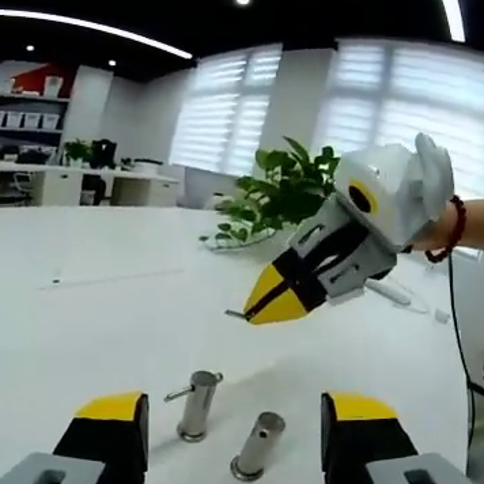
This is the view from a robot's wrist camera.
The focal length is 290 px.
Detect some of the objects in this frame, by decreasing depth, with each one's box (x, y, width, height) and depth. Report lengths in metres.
1. white storage box: [42, 113, 18, 18], 3.940 m
2. white storage box: [23, 113, 18, 16], 3.684 m
3. white storage box: [44, 76, 20, 22], 3.672 m
4. white window blind: [170, 46, 111, 129], 3.637 m
5. white storage box: [5, 111, 19, 17], 3.419 m
6. green potted plant: [200, 137, 140, 112], 0.774 m
7. metal cylinder: [166, 371, 57, 71], 0.192 m
8. metal cylinder: [230, 412, 56, 69], 0.179 m

